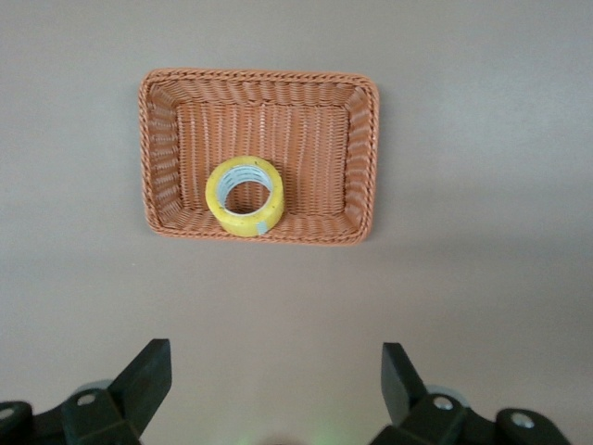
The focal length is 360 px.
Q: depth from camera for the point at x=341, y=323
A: 63.6 cm from the camera.
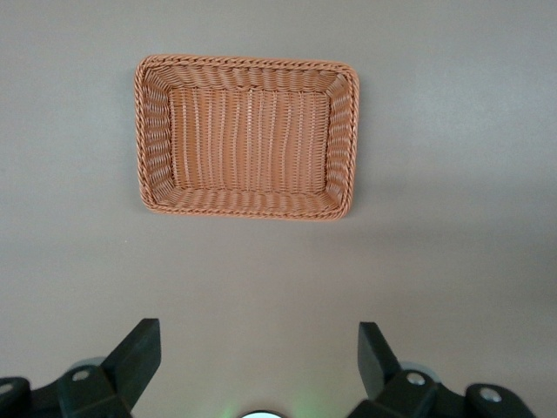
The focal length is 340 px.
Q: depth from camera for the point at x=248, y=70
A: 52.5 cm from the camera.
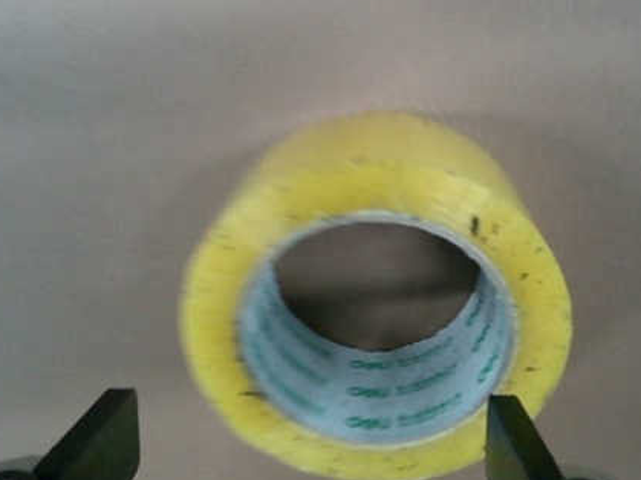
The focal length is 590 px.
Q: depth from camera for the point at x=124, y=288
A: 22.5 cm from the camera.
